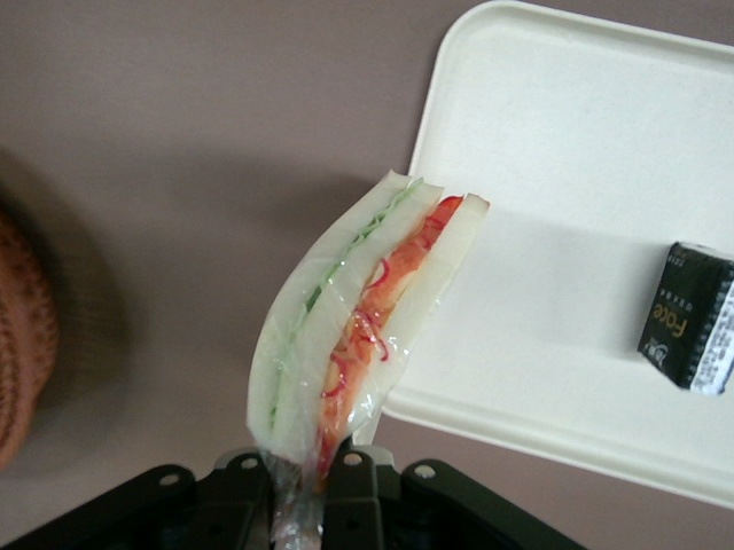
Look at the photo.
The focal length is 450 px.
Find the distance between the sandwich near (356, 332) and the camera. Give it in inches. Just the number. -> 5.4
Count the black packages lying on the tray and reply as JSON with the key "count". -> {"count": 1}
Tell me the distance between the camera and pixel (138, 25). Give it in inches. Just the number. -> 11.1
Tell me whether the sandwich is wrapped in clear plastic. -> Yes, the sandwich is wrapped in clear plastic.
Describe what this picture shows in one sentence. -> A black gripper holds a plastic-wrapped sandwich over a grayish-brown surface, beside a white tray with a small black package on it and a brown textured object at the left edge.
